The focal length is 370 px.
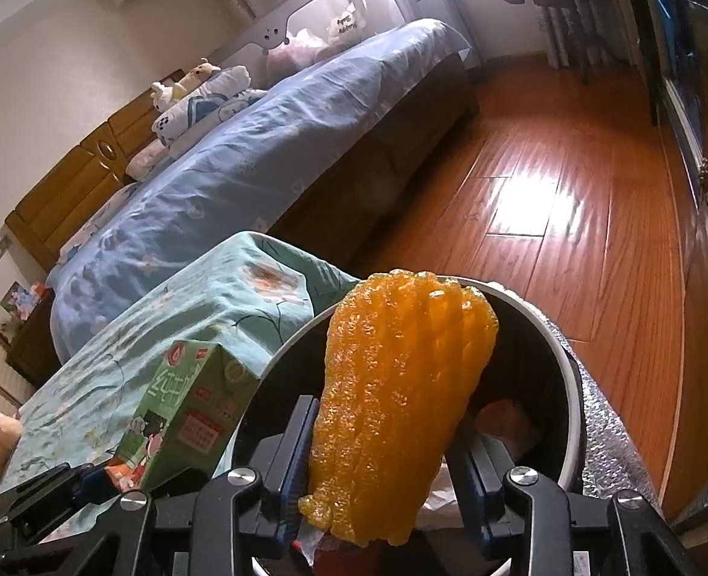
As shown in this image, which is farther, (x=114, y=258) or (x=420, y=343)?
(x=114, y=258)

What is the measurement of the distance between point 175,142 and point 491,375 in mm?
1902

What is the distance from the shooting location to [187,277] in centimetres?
40.2

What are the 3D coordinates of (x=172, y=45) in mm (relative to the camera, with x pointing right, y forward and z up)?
(-1509, 2330, 2006)

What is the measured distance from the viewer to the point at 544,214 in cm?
90.0

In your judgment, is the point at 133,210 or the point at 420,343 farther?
the point at 133,210

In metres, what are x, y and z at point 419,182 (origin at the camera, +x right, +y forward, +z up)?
(0.234, 1.303, 0.385)

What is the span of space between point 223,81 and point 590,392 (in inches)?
75.92

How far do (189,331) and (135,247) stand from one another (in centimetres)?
44.9

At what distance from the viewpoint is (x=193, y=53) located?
8.145 feet

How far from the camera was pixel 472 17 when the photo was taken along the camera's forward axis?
5.962 ft

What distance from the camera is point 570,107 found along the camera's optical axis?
1.243 metres

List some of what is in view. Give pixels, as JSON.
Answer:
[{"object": "orange foam fruit net", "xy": [398, 409]}]

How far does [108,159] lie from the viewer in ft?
6.867

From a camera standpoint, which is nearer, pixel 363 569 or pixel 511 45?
pixel 363 569

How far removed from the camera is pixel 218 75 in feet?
5.260

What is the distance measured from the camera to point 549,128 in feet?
3.918

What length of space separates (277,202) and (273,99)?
1.139ft
